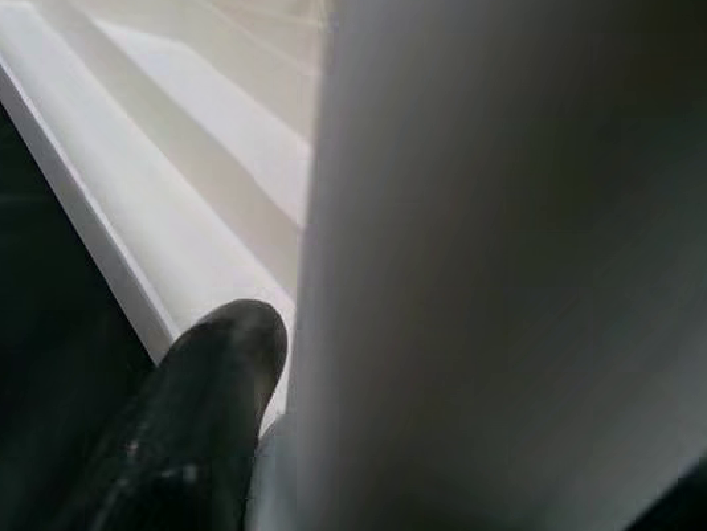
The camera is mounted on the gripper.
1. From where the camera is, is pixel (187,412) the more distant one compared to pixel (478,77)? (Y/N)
N
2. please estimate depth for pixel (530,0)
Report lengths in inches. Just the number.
3.8
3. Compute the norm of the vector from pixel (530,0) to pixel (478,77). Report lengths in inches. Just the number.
0.6
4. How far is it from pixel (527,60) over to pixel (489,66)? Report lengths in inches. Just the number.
0.3
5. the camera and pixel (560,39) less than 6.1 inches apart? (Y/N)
Y
